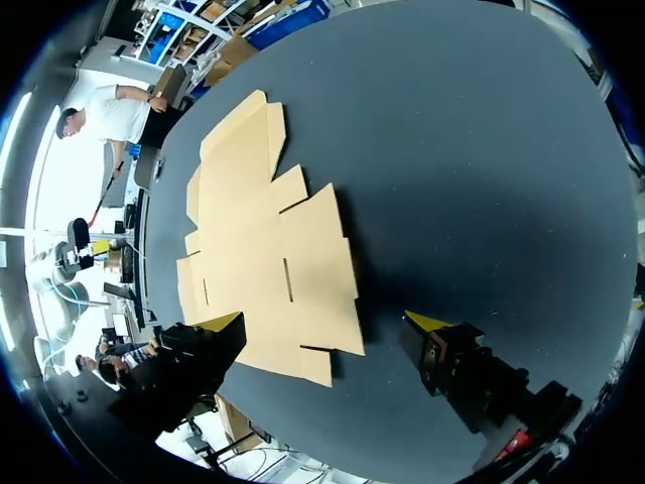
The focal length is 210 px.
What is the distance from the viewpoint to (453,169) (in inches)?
5.29

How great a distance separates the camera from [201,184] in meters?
0.336

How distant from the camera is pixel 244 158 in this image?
0.265 m

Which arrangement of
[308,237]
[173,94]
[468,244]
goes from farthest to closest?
1. [173,94]
2. [308,237]
3. [468,244]

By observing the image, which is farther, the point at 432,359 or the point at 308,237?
the point at 308,237

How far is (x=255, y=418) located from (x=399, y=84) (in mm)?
490

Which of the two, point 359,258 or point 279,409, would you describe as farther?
point 279,409

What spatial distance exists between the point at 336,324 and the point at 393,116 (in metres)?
0.193

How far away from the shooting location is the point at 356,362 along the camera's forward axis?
6.60 inches

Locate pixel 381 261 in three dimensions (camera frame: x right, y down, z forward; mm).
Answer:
(44, 15, 163)

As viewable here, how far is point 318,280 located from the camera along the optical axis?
0.625 feet

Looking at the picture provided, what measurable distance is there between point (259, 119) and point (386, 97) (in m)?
0.183

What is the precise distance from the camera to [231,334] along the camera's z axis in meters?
0.090

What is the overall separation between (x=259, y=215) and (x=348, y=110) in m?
0.152

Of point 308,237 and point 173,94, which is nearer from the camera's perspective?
point 308,237

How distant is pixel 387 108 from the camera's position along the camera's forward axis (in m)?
0.163

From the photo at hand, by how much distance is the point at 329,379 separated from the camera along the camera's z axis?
17.1cm

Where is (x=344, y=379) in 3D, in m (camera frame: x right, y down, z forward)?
(0.018, 0.131, 0.172)

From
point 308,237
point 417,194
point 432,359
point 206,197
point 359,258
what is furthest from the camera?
point 206,197

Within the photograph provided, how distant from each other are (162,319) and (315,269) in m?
0.610

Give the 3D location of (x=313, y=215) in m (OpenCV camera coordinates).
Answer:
(-0.010, -0.025, 0.196)

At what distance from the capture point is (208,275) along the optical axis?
302 mm

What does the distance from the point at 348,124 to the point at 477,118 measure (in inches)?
4.83
